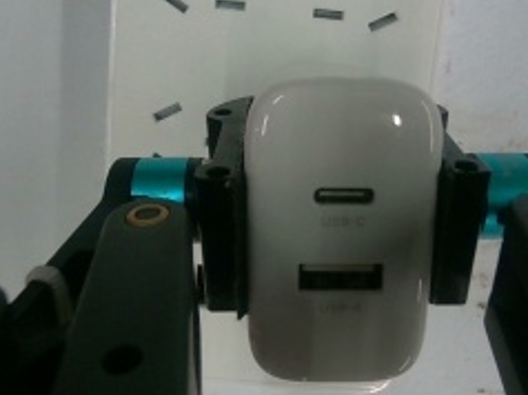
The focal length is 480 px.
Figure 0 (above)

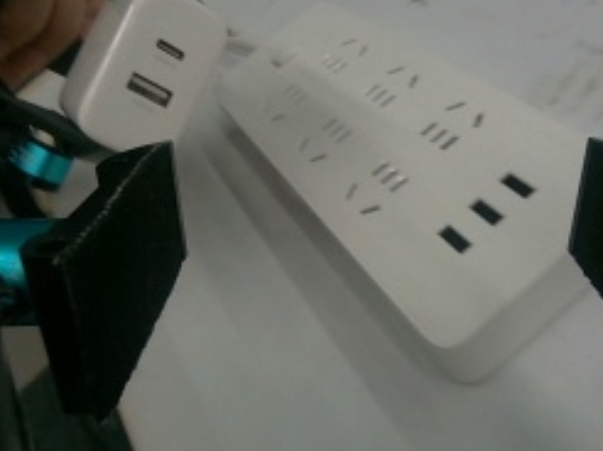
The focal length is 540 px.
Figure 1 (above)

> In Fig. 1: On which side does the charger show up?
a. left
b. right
a.
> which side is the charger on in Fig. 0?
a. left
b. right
b.
